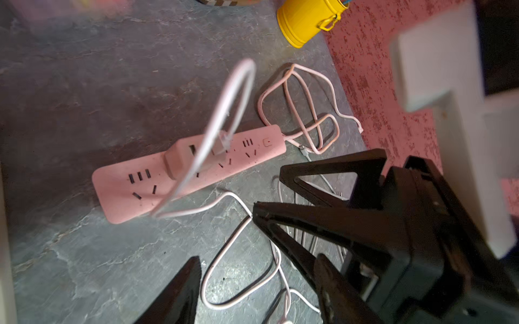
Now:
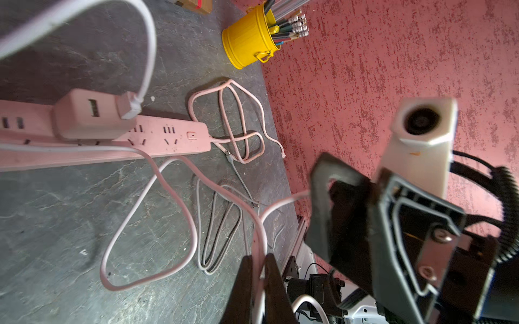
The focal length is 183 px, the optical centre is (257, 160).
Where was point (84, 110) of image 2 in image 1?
[187, 157]
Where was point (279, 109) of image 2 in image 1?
[350, 77]
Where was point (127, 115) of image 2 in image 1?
[219, 152]
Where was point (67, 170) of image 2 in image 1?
[181, 198]
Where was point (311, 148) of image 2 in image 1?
[398, 116]
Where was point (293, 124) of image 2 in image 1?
[371, 91]
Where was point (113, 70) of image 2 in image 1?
[194, 98]
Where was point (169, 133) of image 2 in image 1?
[248, 146]
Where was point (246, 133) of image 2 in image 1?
[316, 118]
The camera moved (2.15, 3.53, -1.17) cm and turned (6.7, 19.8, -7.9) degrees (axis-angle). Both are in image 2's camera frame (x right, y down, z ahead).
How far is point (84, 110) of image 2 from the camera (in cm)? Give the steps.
Same point in image 1: (187, 157)
Lens distortion: small
Without the rotation = (187, 157) rotated by (-6.7, -19.8, 7.9) degrees = (99, 163)
Parallax in y = 163 - 110 = 53 px
Pixels from centre = 163 - 160 = 3 px
Depth = (focal length * move down - pixels from centre * move ahead) / parallax = (183 * 3.53 - 3 * (-1.17)) / 53 = (645.99 - (-3.51)) / 53 = 649.5 / 53 = 12.3 cm
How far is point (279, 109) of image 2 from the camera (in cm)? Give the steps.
Same point in image 1: (350, 77)
Lens distortion: small
Without the rotation = (350, 77) rotated by (-6.7, -19.8, 7.9) degrees = (285, 116)
Parallax in y = 116 - 109 = 7 px, too small to triangulate
Estimated depth ~ 72.0 cm
